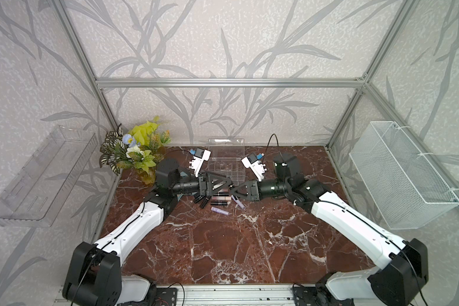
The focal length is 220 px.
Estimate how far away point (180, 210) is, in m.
0.976
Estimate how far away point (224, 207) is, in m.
0.987
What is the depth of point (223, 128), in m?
1.191
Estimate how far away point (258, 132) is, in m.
1.220
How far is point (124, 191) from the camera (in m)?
1.046
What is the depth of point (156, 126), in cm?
96.1
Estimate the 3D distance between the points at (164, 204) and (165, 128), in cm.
68.4
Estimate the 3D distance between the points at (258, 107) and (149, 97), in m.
0.540
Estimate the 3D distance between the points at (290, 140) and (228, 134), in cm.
36.9
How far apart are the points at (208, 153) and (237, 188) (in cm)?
14.4
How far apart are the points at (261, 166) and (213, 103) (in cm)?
52.6
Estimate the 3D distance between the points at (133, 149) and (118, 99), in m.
0.325
